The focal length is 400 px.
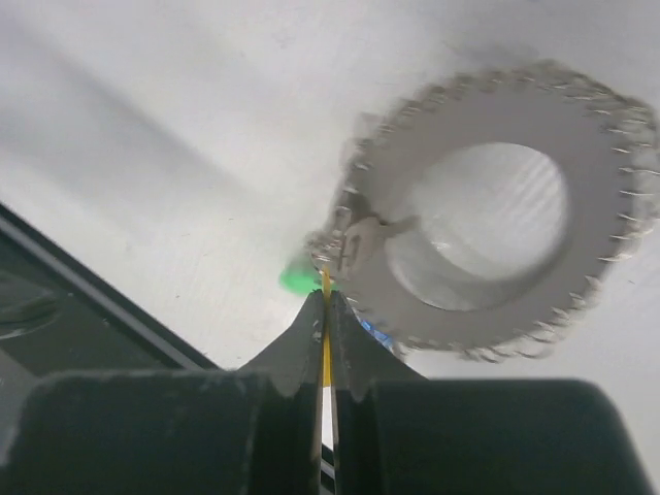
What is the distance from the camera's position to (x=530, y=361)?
0.803ft

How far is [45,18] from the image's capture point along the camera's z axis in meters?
0.254

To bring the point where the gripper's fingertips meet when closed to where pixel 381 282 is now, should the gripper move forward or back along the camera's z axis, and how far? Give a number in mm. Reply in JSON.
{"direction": "forward", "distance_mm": 92}

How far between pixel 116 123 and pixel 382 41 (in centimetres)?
17.8

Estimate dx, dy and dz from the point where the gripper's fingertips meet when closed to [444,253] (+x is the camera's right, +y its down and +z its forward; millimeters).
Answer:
(68, -17, 84)

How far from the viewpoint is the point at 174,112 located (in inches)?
9.76

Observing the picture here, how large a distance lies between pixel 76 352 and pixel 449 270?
33.5cm

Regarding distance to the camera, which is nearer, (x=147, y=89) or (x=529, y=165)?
(x=529, y=165)

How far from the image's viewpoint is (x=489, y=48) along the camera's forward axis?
0.191 meters

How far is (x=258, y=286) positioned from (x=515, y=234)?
0.543ft

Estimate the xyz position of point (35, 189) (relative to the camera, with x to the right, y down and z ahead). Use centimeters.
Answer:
(-22.6, -4.8, 30.7)

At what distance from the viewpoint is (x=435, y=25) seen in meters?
0.194

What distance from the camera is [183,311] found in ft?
1.012

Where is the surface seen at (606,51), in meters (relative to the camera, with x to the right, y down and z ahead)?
(0.124, -0.090, 0.179)

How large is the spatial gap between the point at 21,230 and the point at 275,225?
0.234 metres

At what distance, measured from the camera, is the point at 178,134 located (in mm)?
252

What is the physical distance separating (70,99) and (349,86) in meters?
0.190

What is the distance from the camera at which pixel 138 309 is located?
1.064 feet

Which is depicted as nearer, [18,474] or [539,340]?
[18,474]

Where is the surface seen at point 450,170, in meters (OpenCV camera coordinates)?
(0.064, -0.043, 0.216)

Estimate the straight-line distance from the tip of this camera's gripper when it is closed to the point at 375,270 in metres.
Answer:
0.094

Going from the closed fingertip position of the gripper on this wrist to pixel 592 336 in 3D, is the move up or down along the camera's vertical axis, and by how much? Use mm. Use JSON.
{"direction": "down", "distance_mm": 31}

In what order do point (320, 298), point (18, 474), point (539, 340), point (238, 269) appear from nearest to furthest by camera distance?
1. point (18, 474)
2. point (320, 298)
3. point (539, 340)
4. point (238, 269)

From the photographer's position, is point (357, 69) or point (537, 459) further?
point (357, 69)

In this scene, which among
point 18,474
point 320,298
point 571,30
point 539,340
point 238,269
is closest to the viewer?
point 18,474

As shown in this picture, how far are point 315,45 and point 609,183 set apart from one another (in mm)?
162

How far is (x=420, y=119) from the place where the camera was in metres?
0.205
